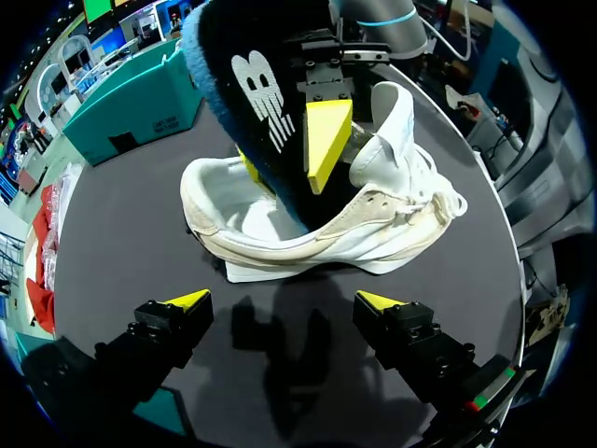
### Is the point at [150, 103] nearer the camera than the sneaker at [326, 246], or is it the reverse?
the sneaker at [326, 246]

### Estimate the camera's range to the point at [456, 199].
146 millimetres

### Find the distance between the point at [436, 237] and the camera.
161 millimetres

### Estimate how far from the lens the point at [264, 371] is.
154 millimetres

